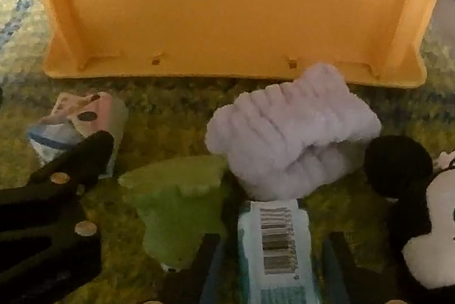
Edge to edge, the white cloth at x=290, y=138 spans 2.9 in.
The distance between the lens and the white cloth at x=290, y=138 is 6.1 in.
The camera's distance to the mouse plush comes out to 5.1 in.
The distance of the mouse plush at x=452, y=221 from the white cloth at x=290, y=138 is about 3.1 in.
